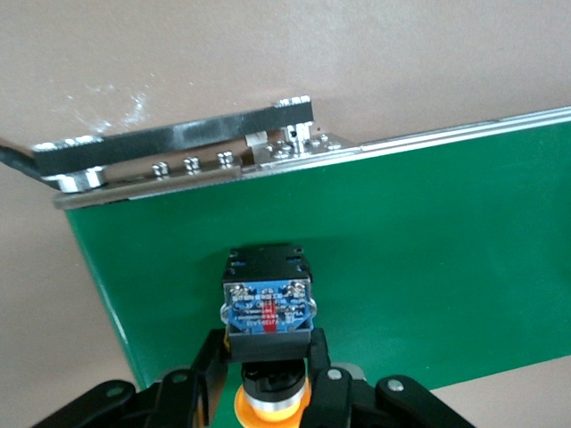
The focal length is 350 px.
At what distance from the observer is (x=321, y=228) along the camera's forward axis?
0.533 ft

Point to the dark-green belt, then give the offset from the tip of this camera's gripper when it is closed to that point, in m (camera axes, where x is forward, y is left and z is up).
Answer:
[428,251], offset (0.010, -0.081, 0.045)

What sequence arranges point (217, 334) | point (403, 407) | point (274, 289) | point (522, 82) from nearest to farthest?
1. point (403, 407)
2. point (274, 289)
3. point (217, 334)
4. point (522, 82)

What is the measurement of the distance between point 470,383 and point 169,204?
319 mm

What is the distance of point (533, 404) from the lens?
340mm

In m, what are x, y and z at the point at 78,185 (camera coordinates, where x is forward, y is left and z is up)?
(0.145, 0.089, 0.014)

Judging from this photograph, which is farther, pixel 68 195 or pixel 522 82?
pixel 522 82

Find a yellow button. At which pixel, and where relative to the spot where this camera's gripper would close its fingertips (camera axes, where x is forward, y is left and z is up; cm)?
[269,308], offset (-3.4, -0.3, 2.8)

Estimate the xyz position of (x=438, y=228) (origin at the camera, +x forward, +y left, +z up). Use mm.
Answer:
(171, -74, -5)

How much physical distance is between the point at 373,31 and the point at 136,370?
23.1 centimetres

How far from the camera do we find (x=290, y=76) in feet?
0.67

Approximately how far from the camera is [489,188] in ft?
0.55

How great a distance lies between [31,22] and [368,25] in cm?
18.0

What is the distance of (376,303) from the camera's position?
0.18 meters

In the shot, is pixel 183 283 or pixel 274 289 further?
pixel 183 283

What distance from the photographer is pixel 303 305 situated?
0.431 ft

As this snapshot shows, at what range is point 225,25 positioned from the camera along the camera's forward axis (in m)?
0.19

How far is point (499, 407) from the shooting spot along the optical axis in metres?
0.33
